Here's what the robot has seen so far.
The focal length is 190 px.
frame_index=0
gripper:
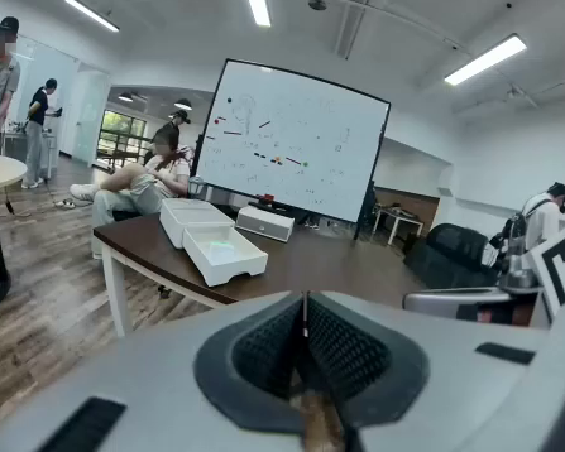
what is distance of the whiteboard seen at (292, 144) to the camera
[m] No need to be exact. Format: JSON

{"estimate_m": 1.1}

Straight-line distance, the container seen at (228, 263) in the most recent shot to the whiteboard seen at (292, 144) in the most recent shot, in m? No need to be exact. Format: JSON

{"estimate_m": 0.9}

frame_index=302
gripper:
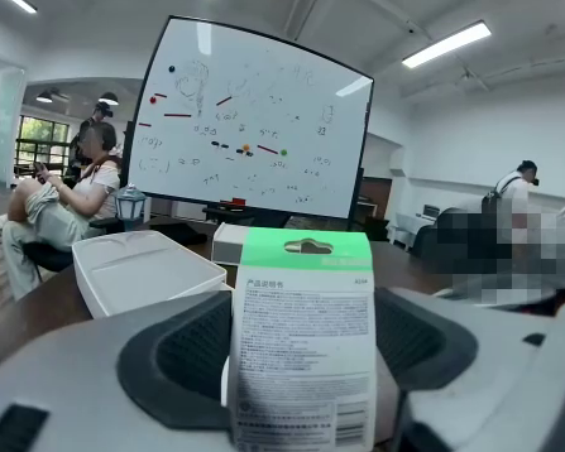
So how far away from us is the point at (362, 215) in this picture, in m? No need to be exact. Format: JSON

{"estimate_m": 4.4}

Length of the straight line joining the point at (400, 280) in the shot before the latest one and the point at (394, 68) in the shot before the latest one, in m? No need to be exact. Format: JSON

{"estimate_m": 3.9}

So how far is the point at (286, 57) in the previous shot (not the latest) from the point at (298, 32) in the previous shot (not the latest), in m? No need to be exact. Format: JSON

{"estimate_m": 0.5}

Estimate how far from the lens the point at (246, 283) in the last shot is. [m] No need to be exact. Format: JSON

{"estimate_m": 0.1}

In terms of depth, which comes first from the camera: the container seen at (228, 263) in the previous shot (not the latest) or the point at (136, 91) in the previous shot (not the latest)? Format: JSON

{"estimate": "container seen at (228, 263) in the previous shot (not the latest)"}

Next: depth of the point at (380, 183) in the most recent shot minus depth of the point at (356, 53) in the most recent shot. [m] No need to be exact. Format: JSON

{"estimate_m": 1.6}

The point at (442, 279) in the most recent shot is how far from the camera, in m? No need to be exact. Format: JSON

{"estimate_m": 0.6}

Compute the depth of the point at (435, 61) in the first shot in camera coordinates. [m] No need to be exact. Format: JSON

{"estimate_m": 1.8}

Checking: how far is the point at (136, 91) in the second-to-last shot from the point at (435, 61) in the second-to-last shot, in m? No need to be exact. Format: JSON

{"estimate_m": 6.6}

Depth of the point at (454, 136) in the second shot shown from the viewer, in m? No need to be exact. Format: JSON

{"estimate_m": 2.2}

